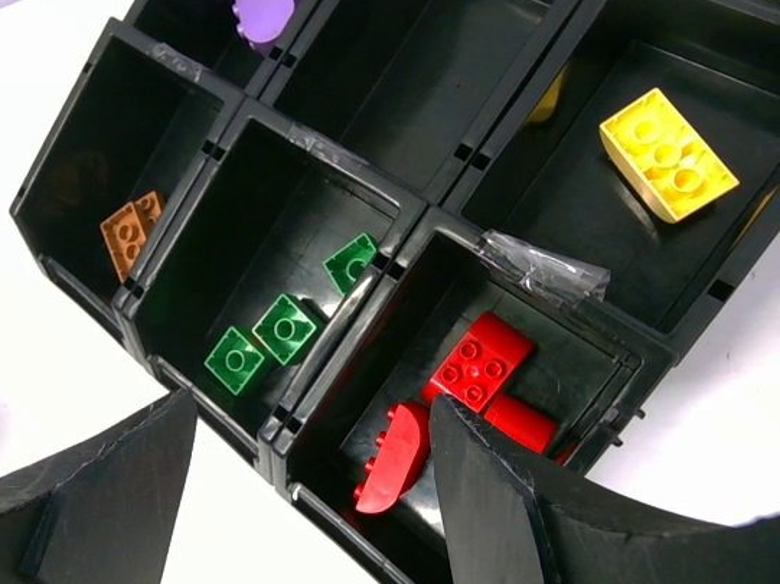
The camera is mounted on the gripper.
Tip to tip, the yellow brick at [653, 144] measures about 63 mm.
